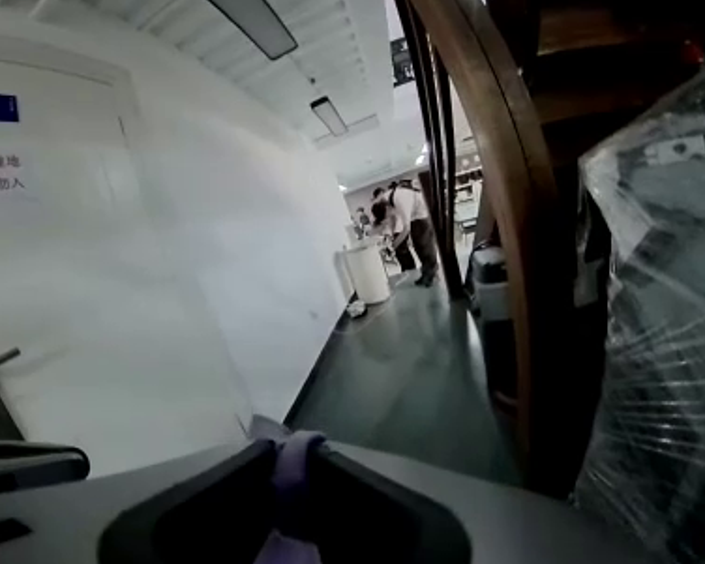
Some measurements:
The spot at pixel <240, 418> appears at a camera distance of 1158 mm.
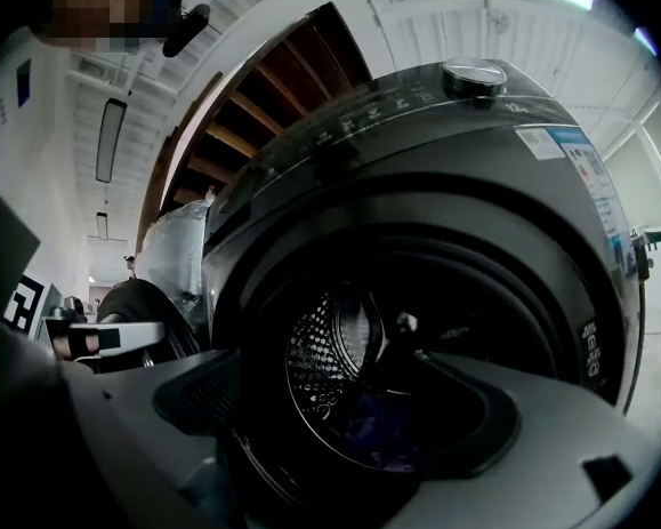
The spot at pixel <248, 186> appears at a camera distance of 218 mm.
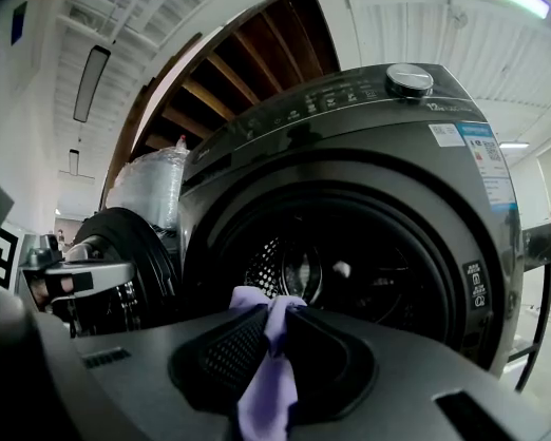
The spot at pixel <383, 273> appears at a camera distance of 505 mm.
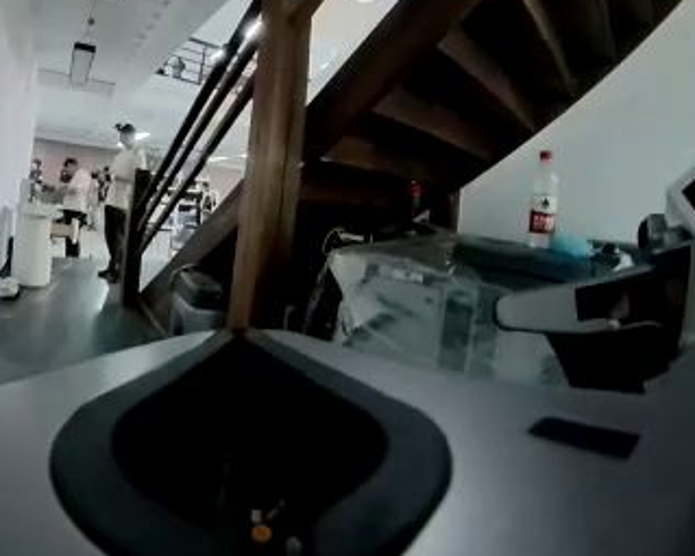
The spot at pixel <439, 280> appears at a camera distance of 711 mm.
